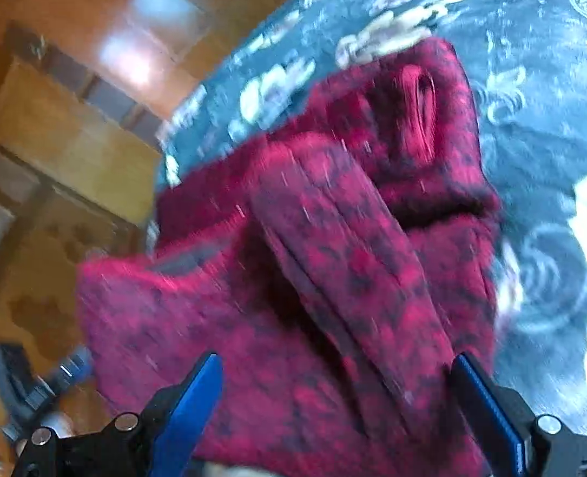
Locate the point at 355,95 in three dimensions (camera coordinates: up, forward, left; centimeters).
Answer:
(11.4, 24.3, -4.6)

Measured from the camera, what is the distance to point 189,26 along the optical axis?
1.74 metres

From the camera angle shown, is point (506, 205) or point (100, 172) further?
point (100, 172)

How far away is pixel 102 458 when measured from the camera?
0.182 feet

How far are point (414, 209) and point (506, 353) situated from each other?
0.306 feet

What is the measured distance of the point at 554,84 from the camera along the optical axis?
0.17 metres

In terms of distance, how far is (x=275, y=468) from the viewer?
0.503ft

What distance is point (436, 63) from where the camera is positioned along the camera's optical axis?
8.17 inches

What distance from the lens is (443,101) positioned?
0.20 metres

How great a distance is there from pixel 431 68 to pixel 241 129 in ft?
1.30

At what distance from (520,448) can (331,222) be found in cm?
11.1

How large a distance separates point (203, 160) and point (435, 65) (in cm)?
47.8

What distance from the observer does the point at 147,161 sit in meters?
2.69

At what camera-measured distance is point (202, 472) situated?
7.60 inches

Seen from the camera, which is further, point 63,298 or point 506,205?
point 63,298

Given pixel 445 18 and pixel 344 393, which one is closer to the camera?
pixel 344 393

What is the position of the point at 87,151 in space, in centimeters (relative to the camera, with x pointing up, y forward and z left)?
(79.4, 246.2, 182.6)
